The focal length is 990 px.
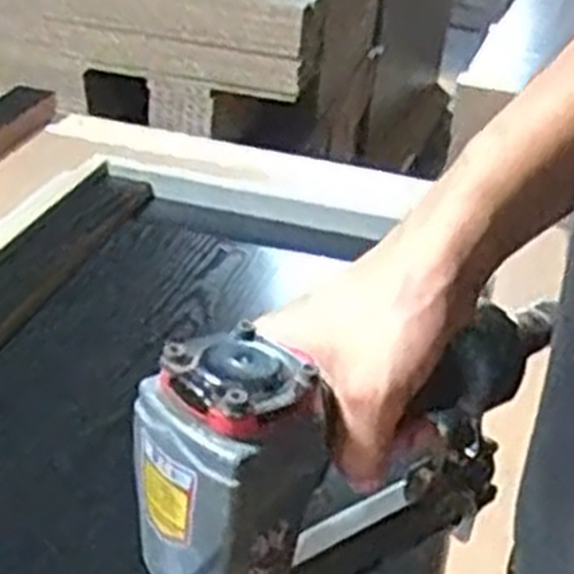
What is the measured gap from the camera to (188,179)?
1053 mm

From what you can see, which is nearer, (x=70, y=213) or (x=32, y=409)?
(x=32, y=409)

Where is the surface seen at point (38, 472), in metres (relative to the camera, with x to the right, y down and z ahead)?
(-0.169, 0.126, 0.663)

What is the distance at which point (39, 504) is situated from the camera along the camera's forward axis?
2.094 ft

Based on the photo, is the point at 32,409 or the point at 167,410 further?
the point at 32,409

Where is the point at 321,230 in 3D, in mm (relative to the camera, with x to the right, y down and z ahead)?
(35, -57, 1002)

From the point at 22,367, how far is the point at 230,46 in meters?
0.889

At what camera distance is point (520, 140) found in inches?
16.66

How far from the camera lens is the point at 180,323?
2.712 feet

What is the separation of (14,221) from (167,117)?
2.381 ft

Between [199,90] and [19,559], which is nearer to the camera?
[19,559]

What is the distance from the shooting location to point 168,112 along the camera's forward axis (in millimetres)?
1574

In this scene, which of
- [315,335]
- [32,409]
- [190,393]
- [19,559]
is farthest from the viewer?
[32,409]

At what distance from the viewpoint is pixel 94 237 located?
2.973ft

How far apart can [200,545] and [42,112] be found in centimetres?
89.0

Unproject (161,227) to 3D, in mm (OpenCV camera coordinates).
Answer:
(-122, -58, 961)

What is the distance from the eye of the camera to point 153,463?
1.228ft

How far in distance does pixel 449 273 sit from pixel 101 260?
528 millimetres

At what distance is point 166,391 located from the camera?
369 mm

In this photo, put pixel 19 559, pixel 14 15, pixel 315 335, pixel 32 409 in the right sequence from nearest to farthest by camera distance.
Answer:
1. pixel 315 335
2. pixel 19 559
3. pixel 32 409
4. pixel 14 15

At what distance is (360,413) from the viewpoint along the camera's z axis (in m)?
0.393

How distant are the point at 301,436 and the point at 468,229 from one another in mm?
114

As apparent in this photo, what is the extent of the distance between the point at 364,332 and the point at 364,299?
0.017 m
